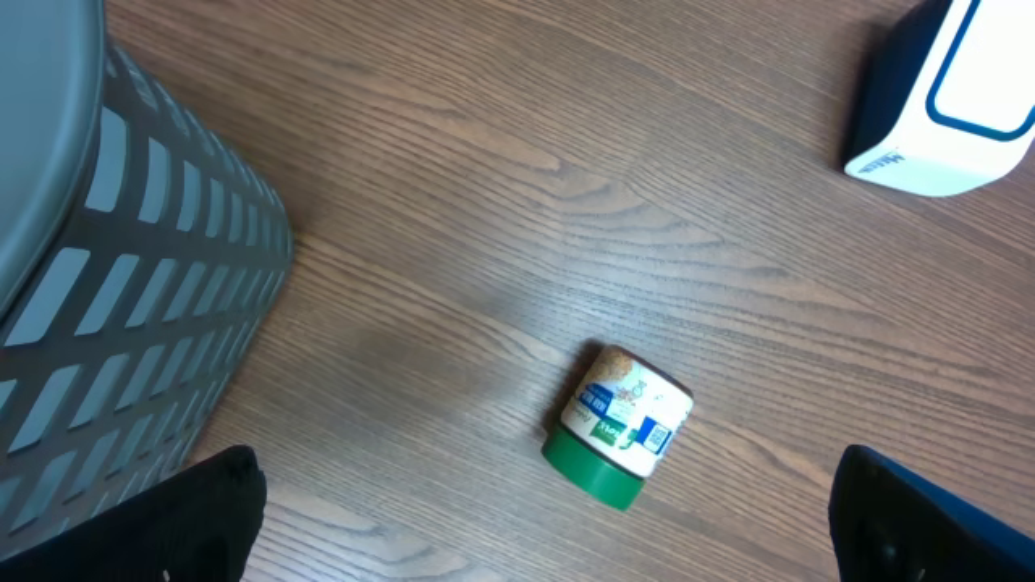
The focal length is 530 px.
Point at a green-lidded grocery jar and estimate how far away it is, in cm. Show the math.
Position in the image: (626, 411)
Edges: (580, 487), (653, 367)
Size in pixels = sqrt((653 - 580)**2 + (487 - 367)**2) = 140 px
Actual size ~ 8.3 cm
Distance = focal length * actual size / size in pixels = 530 * 8.3 / 140 = 31.4 cm
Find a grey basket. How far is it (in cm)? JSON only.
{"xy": [146, 264], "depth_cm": 15.4}
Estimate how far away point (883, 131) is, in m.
0.344
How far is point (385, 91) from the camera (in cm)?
36.4
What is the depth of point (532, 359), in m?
0.371
